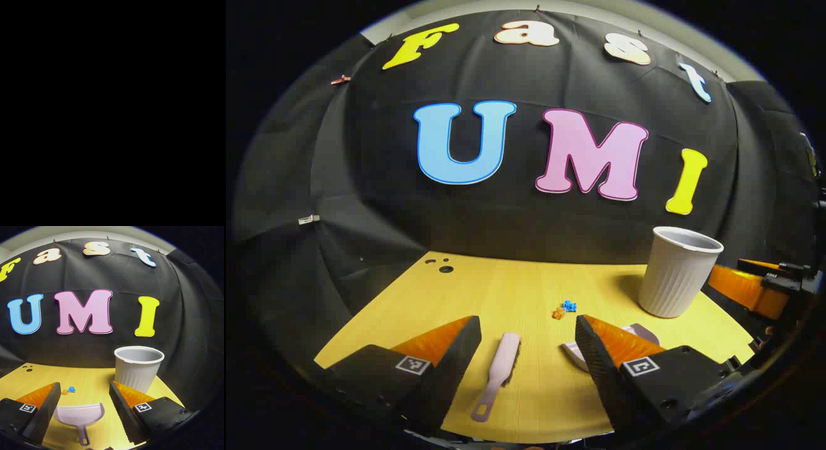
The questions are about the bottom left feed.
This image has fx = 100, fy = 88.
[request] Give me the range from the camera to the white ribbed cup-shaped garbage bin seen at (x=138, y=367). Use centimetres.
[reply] 33.6
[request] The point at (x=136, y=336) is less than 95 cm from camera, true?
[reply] Yes.
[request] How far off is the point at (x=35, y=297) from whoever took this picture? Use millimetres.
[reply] 458
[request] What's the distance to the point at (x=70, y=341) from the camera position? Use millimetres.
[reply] 604
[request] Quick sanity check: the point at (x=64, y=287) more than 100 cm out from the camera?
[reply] No.
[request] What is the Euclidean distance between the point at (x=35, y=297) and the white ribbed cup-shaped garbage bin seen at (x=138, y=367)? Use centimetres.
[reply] 73.0
